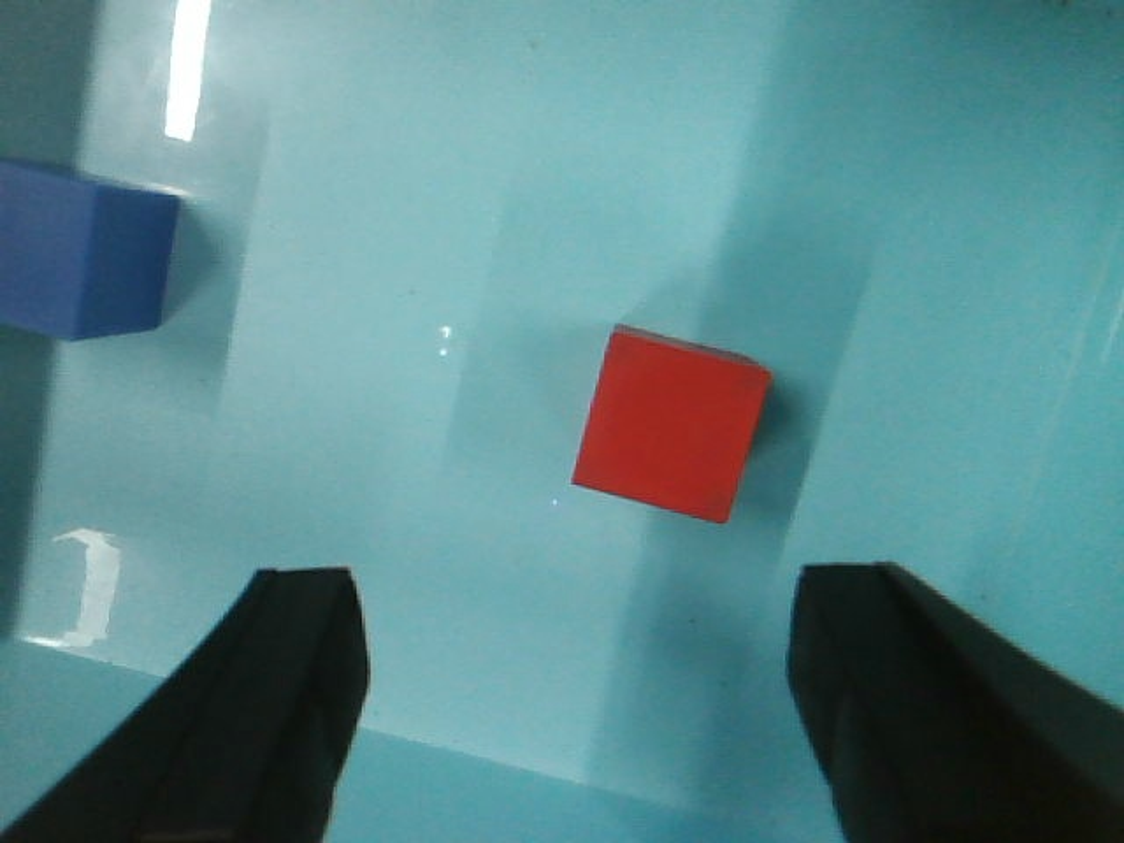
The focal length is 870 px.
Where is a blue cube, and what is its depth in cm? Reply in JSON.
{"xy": [79, 246], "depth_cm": 19.6}
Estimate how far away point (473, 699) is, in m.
0.24
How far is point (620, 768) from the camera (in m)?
0.24
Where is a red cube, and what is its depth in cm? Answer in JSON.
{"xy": [671, 427], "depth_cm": 18.6}
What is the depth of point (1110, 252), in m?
0.21
